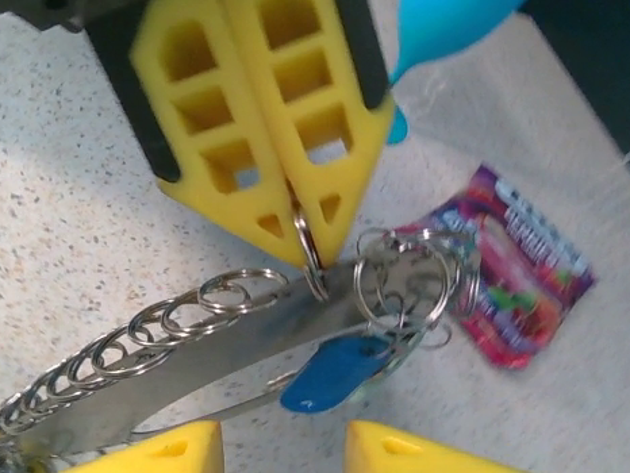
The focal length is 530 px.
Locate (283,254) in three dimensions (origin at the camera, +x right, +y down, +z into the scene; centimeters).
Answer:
(-0.7, 0.4, 11.4)

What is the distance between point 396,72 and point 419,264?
0.338 m

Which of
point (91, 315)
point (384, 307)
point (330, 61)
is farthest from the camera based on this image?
point (91, 315)

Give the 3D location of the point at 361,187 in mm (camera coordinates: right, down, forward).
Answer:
(9, -10, 110)

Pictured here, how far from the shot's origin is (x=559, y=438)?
13.77 inches

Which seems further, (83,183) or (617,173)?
(617,173)

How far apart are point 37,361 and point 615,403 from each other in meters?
0.387

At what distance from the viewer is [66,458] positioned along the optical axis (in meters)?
0.199

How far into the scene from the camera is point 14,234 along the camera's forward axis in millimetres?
257

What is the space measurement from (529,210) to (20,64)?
380 millimetres

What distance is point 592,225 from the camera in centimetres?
52.6

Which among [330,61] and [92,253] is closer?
[330,61]

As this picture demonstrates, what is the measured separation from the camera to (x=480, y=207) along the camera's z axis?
404 millimetres

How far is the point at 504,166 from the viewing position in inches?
20.27

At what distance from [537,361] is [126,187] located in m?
0.302

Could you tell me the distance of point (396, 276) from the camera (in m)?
0.127

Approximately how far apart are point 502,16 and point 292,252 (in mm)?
321

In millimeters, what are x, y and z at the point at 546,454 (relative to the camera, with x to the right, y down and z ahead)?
(145, 138, 338)

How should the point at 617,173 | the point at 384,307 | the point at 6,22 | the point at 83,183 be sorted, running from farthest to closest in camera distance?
the point at 617,173 > the point at 6,22 > the point at 83,183 > the point at 384,307

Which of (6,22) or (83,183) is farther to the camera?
(6,22)

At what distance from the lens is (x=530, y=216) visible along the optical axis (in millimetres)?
426

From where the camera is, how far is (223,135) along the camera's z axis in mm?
104

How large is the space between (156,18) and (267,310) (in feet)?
0.228
